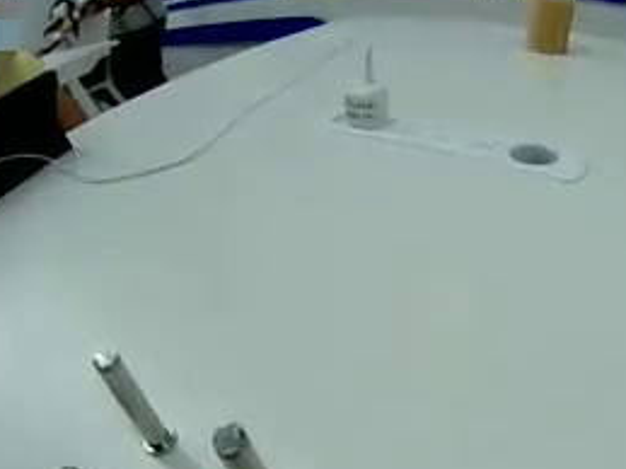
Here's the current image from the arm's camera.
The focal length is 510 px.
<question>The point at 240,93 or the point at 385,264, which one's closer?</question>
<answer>point at 385,264</answer>
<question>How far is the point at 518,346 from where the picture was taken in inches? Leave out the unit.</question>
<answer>8.9</answer>
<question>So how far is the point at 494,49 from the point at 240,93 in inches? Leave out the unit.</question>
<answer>15.6</answer>
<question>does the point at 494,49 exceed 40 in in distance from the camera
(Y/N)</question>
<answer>N.</answer>
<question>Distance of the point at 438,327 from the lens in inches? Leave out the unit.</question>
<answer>9.8</answer>
